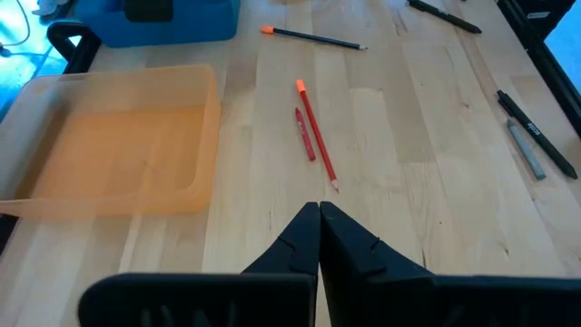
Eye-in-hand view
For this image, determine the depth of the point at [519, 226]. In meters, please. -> I'd estimate 0.321 meters.
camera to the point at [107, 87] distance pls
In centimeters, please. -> Estimated at 41.0 centimeters.
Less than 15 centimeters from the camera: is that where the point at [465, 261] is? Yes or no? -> No
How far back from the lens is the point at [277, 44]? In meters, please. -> I'd estimate 0.495 meters.
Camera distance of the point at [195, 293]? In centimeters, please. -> The point at [195, 293] sits about 3.5 centimeters away.
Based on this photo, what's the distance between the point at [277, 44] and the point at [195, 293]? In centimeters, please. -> Close to 51.1 centimeters.
